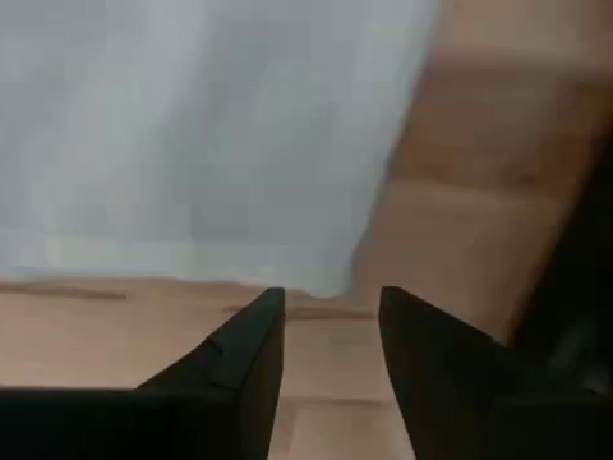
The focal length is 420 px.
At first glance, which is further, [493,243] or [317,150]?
[493,243]

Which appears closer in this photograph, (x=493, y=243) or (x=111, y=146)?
(x=111, y=146)

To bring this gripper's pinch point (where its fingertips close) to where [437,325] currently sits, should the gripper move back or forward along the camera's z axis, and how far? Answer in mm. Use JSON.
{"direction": "back", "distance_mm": 28}

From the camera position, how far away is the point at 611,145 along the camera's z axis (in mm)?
111

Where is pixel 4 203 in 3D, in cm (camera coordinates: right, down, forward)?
(-8.0, -0.7, 10.6)

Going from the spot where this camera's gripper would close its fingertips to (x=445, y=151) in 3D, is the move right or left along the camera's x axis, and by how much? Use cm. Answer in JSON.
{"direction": "right", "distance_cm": 3.0}

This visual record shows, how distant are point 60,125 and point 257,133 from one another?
0.157 feet

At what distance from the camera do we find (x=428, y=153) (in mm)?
112

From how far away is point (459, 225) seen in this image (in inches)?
4.89

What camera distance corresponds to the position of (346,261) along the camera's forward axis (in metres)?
0.126

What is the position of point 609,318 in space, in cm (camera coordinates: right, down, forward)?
(8.4, 2.5, 11.6)

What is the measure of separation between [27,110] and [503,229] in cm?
13.2

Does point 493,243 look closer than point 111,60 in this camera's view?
No

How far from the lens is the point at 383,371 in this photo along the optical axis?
0.494 feet

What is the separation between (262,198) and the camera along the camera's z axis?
0.372ft

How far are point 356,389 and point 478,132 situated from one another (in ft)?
0.324

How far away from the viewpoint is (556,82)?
0.349ft

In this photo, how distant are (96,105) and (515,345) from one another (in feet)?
0.467

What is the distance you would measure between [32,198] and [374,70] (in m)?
0.094

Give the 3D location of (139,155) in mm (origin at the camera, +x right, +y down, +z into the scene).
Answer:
(-42, -19, 104)

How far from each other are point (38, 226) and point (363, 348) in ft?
0.352

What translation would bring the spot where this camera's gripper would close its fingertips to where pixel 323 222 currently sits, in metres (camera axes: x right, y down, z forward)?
(-0.002, -0.021, 0.009)

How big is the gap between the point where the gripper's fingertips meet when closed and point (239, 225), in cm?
3.4

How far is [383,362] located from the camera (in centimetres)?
14.9

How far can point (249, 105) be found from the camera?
0.331 feet
